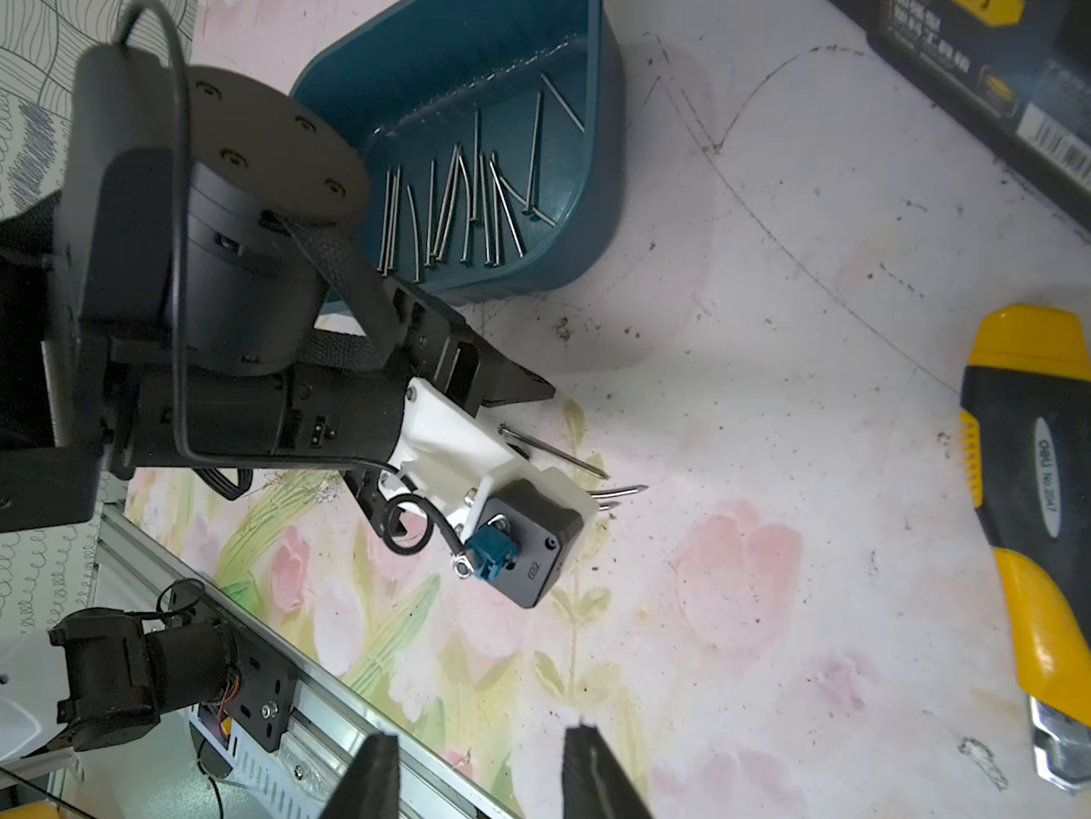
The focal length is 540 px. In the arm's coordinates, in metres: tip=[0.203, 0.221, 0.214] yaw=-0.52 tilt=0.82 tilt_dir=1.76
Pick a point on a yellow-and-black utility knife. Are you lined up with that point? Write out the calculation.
Yellow-and-black utility knife: at (1039, 523)
Going straight down, the gripper lands at: (721, 611)
Gap right in the image ≈ 0.109 m
Gap up in the image ≈ 0.039 m
Image right, in the arm's axes = (cos(yaw), sin(yaw)) = (cos(-0.52), sin(-0.52)) = (0.868, -0.497)
Image up, in the arm's axes = (-sin(yaw), cos(yaw)) = (0.497, 0.868)
Move = gap right · image right + gap up · image up = 0.109 · (0.868, -0.497) + 0.039 · (0.497, 0.868) = (0.114, -0.020) m
New position = tip + move = (0.203, 0.221) + (0.114, -0.020) = (0.317, 0.201) m
Distance to move = √(0.114² + (-0.020)²) = 0.116 m
Lined up (within 0.02 m)? 0.116 ≥ 0.02, so no
